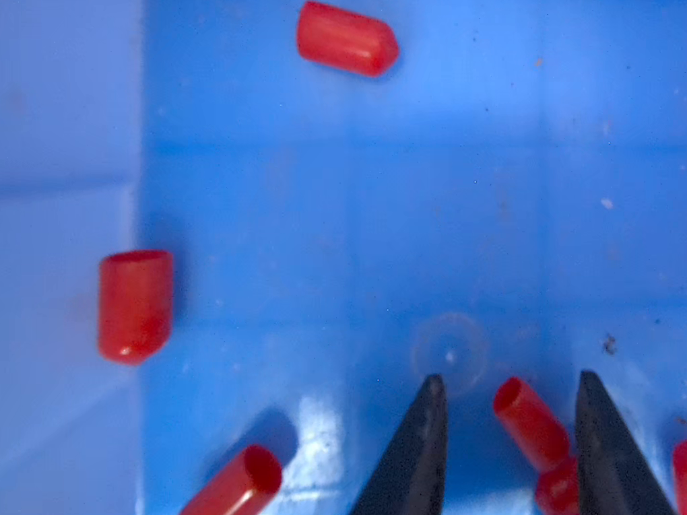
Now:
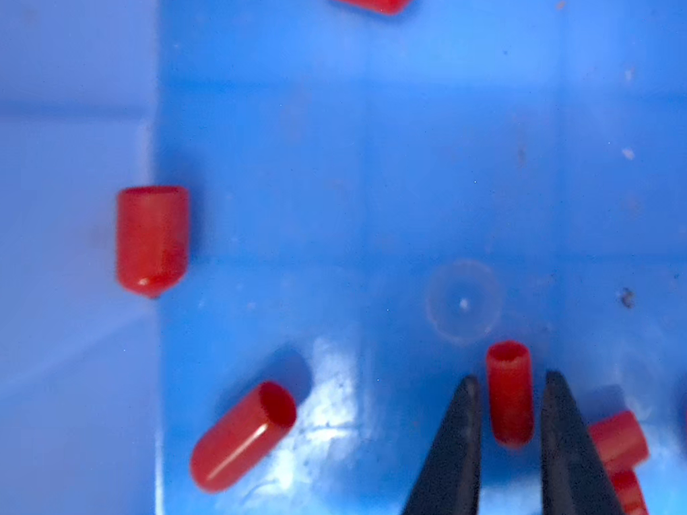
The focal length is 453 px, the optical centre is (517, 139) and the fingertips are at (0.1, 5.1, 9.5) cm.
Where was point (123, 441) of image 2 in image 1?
out of view
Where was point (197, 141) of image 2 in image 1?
[180, 204]
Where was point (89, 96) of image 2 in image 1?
[73, 168]
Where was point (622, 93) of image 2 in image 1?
[599, 146]
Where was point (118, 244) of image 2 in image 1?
[101, 313]
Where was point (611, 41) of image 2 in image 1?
[589, 95]
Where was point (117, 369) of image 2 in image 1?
[97, 441]
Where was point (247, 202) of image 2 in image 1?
[232, 264]
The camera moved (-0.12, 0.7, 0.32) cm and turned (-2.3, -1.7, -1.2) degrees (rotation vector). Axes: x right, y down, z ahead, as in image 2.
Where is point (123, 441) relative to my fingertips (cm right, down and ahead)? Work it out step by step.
Same point in image 1: out of view, so can't triangulate
Estimated depth ≈ 8.8 cm
Right of the camera ≈ -7.7 cm
Down from the camera ≈ 5.5 cm
Offset = (right, down, depth) - fingertips = (-7.7, 5.5, 8.8) - (0.1, 5.1, 9.5) = (-7.8, 0.4, -0.7) cm
Between the fingers? no
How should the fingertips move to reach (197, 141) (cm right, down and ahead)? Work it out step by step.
Same point in image 1: (180, 204)
Lens distortion: small, but non-square pixels can throw off triangulation
Estimated depth ≈ 9.3 cm
Right of the camera = (x - centre x) × depth / focal length = (197 - 517) × 9.3 / 453 = -6.6 cm
Down from the camera = (y - centre y) × depth / focal length = (141 - 139) × 9.3 / 453 = 0.0 cm
Offset = (right, down, depth) - fingertips = (-6.6, 0.0, 9.3) - (0.1, 5.1, 9.5) = (-6.7, -5.1, -0.2) cm
Between the fingers? no
